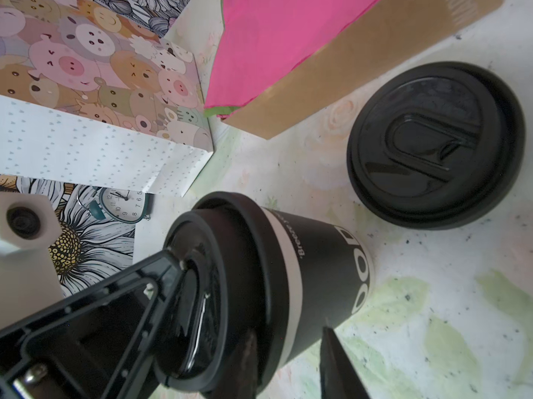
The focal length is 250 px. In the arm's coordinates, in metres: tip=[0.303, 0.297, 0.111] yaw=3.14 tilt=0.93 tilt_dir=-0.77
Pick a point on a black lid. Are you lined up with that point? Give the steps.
Black lid: at (437, 140)
Going straight down, the gripper lands at: (399, 291)
Offset right in the image ≈ 0.036 m
Offset up in the image ≈ 0.081 m
Image right, in the arm's axes = (cos(yaw), sin(yaw)) = (cos(3.14), sin(3.14)) = (-1.000, 0.002)
Image up, in the arm's axes = (-sin(yaw), cos(yaw)) = (-0.002, -1.000)
Move = offset right × image right + offset up × image up = 0.036 × (-1.000, 0.002) + 0.081 × (-0.002, -1.000) = (-0.036, -0.081) m
Target = tip + move = (0.303, 0.297) + (-0.036, -0.081) = (0.267, 0.216) m
Distance to move = √((-0.036)² + (-0.081)²) = 0.089 m
Lined up (within 0.02 m)? 0.089 ≥ 0.02, so no
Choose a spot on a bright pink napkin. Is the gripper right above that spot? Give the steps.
Bright pink napkin: at (291, 3)
Going straight down, the gripper lands at: (399, 291)
Offset right in the image ≈ -0.061 m
Offset up in the image ≈ 0.211 m
Image right, in the arm's axes = (cos(yaw), sin(yaw)) = (cos(3.14), sin(3.14)) = (-1.000, 0.002)
Image up, in the arm's axes = (-sin(yaw), cos(yaw)) = (-0.002, -1.000)
Move = offset right × image right + offset up × image up = -0.061 × (-1.000, 0.002) + 0.211 × (-0.002, -1.000) = (0.061, -0.211) m
Target = tip + move = (0.303, 0.297) + (0.061, -0.211) = (0.364, 0.086) m
Distance to move = √(0.061² + (-0.211)²) = 0.220 m
Lined up (within 0.02 m)? 0.220 ≥ 0.02, so no
